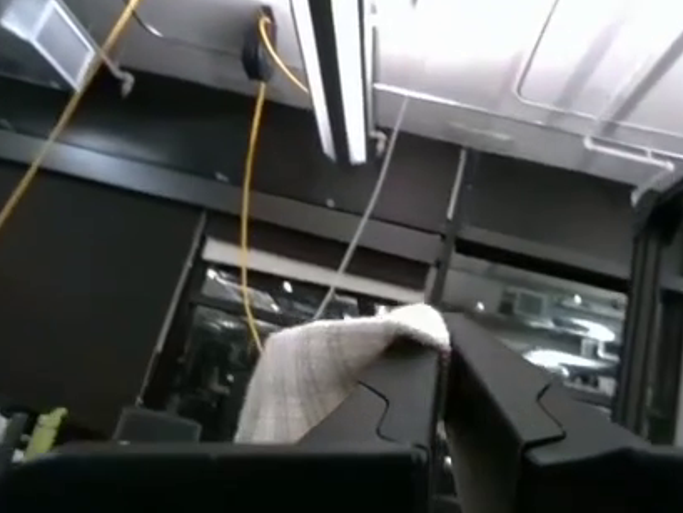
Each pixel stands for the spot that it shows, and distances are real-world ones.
[request] Give an estimate of the distance between the spot at (485, 84) and the spot at (404, 47). Reply in plain English.
[reply] The vector from the spot at (485, 84) to the spot at (404, 47) has a length of 51 cm.
[request] Tell me the distance between the camera and the spot at (485, 84). Reply in plain English.
[reply] The spot at (485, 84) is at a depth of 302 cm.
[request] Which object has the greater depth, the spot at (55, 294) or the spot at (404, 47)? Reply in plain English.
[reply] Out of the spot at (55, 294) and the spot at (404, 47), the one further from the camera is the spot at (55, 294).
[request] Compute the depth of the spot at (510, 134) in camera coordinates. Reply in plain English.
[reply] The range from the camera to the spot at (510, 134) is 342 cm.
[request] camera to the spot at (525, 172) distance pls
Reply in plain English.
[reply] The spot at (525, 172) lies at roughly 367 cm from the camera.
[request] In this picture, how far from the camera is the spot at (334, 208)? Reply in plain English.
[reply] The distance from the camera to the spot at (334, 208) is 369 cm.
[request] The spot at (206, 141) is how far from the camera? Reply in plain English.
[reply] The spot at (206, 141) lies at roughly 377 cm from the camera.
